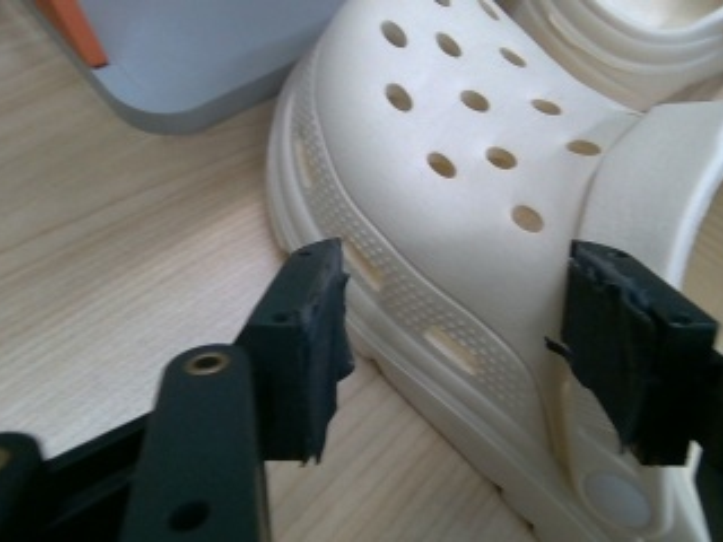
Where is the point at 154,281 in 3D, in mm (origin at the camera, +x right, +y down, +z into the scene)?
(-68, 3, 168)

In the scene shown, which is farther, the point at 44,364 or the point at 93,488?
the point at 44,364

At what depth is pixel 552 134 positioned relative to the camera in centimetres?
12.9

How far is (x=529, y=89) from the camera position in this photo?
141mm

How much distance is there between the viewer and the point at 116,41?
191mm

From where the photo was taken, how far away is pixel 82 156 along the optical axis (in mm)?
181

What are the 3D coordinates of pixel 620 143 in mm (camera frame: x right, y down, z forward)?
(61, -30, 111)

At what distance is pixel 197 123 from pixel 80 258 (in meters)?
0.064

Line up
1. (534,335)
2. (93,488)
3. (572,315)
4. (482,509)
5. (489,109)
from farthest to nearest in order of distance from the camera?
(482,509)
(489,109)
(534,335)
(572,315)
(93,488)

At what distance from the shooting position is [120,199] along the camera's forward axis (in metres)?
0.177

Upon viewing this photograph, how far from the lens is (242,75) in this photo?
195mm

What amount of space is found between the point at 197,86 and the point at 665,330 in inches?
7.05

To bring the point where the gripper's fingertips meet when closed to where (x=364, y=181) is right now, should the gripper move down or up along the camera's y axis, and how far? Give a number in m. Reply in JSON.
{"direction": "up", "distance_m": 0.027}

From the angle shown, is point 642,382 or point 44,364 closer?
point 642,382

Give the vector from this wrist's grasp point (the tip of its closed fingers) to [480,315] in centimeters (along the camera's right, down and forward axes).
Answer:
(1.0, 0.9, 1.4)

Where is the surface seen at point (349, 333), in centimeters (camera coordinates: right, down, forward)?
(-0.4, 2.0, 16.2)

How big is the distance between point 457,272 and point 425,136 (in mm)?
39

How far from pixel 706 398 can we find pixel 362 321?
0.330 ft

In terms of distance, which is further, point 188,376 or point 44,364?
point 44,364

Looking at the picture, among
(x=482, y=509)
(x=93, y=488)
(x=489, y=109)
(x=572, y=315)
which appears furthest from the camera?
(x=482, y=509)

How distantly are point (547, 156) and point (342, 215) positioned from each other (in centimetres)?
5.9

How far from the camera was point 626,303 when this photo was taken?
0.236 ft

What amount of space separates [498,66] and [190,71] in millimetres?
116

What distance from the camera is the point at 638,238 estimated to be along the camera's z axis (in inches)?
3.69

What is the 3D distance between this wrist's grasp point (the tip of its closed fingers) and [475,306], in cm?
1.8

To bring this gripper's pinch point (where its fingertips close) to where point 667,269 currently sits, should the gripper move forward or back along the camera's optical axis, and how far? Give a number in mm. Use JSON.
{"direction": "back", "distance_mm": 23}

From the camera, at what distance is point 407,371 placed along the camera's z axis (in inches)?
5.94
